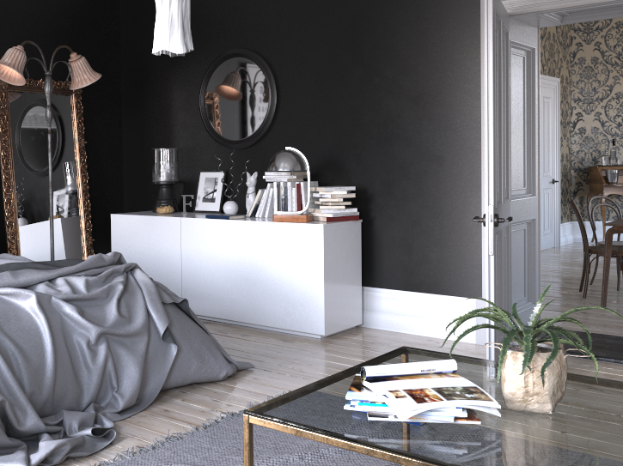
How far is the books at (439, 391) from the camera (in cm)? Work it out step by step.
Opposite edges: (362, 367), (500, 407)
True size ≈ 44.2 cm
Apparent size = √((500 - 362)² + (407 - 367)²) = 144 px
Focal length ≈ 760 px
Distance = focal length × true size / apparent size = 760 × 44.2 / 144 = 233.3 cm
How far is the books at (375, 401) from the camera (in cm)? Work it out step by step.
Opposite edges: (350, 383), (458, 379)
True size ≈ 33.9 cm
Apparent size = √((458 - 350)² + (383 - 379)²) = 108 px
Distance = focal length × true size / apparent size = 760 × 33.9 / 108 = 238.6 cm
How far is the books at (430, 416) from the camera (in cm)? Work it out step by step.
Opposite edges: (366, 415), (478, 417)
True size ≈ 34.6 cm
Apparent size = √((478 - 366)² + (417 - 415)²) = 112 px
Distance = focal length × true size / apparent size = 760 × 34.6 / 112 = 234.8 cm
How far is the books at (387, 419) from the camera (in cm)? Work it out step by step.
Opposite edges: (352, 414), (432, 421)
True size ≈ 25.3 cm
Apparent size = √((432 - 352)² + (421 - 414)²) = 80 px
Distance = focal length × true size / apparent size = 760 × 25.3 / 80 = 240.3 cm
